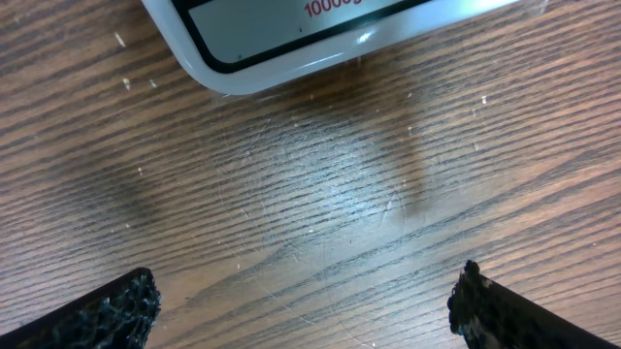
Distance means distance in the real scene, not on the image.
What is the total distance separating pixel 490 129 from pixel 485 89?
13mm

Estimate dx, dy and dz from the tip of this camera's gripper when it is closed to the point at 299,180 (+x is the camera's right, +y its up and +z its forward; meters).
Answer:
(-0.003, 0.032, 0.007)

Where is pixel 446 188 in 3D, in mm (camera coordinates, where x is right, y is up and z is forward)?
(46, -4, 107)

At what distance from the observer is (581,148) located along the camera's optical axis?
0.329ft

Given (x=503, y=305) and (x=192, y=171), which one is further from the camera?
(x=192, y=171)

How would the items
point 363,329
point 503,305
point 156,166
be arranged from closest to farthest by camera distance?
point 503,305 → point 156,166 → point 363,329

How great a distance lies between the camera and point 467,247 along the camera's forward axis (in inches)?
4.82

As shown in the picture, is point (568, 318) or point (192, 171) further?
point (568, 318)

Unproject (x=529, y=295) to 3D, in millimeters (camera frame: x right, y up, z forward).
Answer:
(98, -54, 140)

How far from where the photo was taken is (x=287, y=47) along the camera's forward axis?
0.216ft

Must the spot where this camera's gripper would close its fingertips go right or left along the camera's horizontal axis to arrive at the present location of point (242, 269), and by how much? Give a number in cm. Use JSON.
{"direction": "left", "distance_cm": 2.6}

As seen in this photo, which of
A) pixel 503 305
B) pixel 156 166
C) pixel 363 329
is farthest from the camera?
pixel 363 329

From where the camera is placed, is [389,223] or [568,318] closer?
[389,223]

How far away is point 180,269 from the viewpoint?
12.1cm

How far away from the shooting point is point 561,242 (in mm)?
123

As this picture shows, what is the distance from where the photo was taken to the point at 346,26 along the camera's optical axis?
0.064m

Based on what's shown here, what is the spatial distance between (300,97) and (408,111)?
0.103 ft

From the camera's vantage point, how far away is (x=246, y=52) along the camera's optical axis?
0.216 feet

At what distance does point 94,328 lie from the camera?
7.0cm

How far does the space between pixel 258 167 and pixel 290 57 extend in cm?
4.1

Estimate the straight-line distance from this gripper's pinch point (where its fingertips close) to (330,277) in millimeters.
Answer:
34

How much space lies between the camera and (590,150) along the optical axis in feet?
0.331

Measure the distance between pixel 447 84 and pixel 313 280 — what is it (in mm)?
88

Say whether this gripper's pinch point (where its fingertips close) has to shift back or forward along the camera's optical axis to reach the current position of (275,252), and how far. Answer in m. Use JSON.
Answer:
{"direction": "forward", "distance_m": 0.024}

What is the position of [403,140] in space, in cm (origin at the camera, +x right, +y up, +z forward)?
(2.8, 1.1, 9.6)

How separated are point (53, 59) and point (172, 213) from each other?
54 millimetres

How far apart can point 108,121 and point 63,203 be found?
3.7 centimetres
